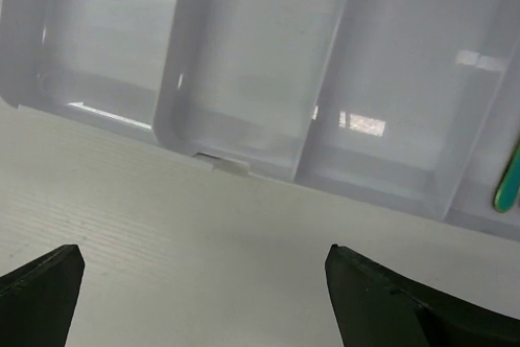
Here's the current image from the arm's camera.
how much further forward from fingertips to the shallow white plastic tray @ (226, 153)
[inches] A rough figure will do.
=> 4
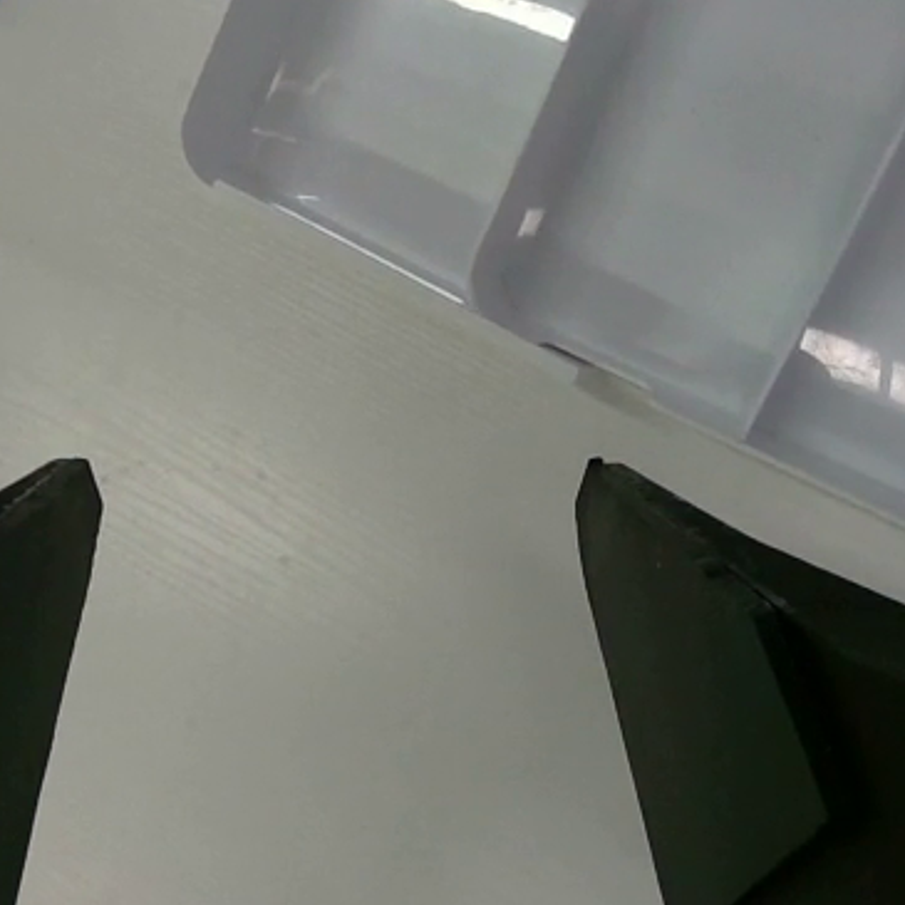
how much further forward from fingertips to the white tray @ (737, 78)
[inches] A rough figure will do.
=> 6
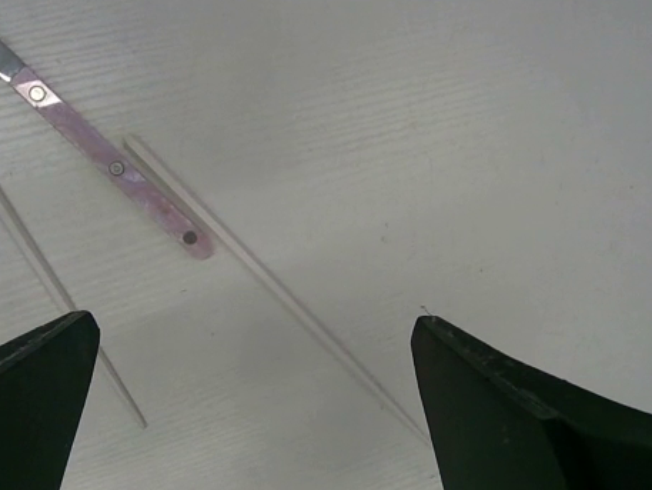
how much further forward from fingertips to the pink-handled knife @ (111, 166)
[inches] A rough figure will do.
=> 5
